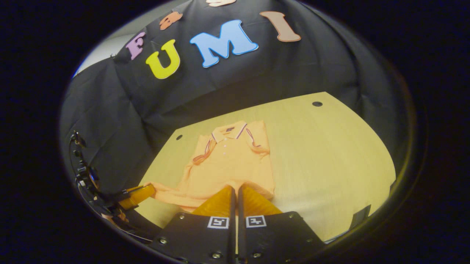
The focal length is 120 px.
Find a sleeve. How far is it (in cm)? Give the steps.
Pixel: (255, 129)
Edges: (246, 140), (267, 136)
Apparent size = √((267 - 246)² + (140 - 136)²) = 21 px
Actual size ≈ 7.7 cm
Depth = focal length · actual size / apparent size = 120 · 7.7 / 21 = 44.0 cm
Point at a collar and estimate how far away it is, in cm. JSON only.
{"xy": [229, 131], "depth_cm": 52.1}
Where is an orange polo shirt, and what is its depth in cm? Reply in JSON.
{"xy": [230, 160], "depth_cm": 38.0}
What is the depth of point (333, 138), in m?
0.279
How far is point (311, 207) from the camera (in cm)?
16.7
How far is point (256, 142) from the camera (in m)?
0.398
